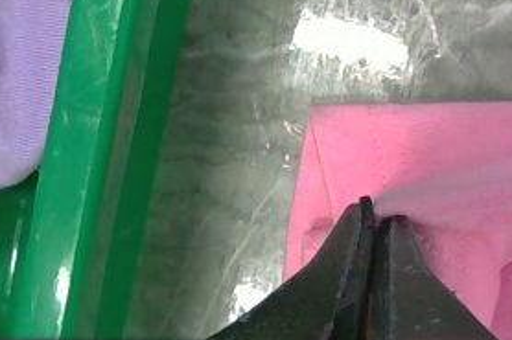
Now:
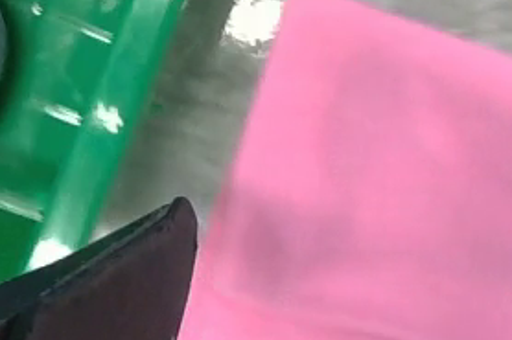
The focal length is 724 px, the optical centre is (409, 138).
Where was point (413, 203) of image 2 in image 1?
out of view
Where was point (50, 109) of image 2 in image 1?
out of view
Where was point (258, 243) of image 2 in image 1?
out of view
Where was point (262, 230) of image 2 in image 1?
out of view
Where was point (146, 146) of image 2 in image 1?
out of view
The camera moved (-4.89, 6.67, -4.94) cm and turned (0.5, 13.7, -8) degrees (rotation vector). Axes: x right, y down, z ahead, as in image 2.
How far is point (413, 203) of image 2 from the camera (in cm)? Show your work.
Match in image 1: out of view, so can't triangulate
Estimated depth: about 24.0 cm
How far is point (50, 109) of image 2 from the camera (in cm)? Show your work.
Match in image 1: out of view, so can't triangulate
Estimated depth: about 21.5 cm
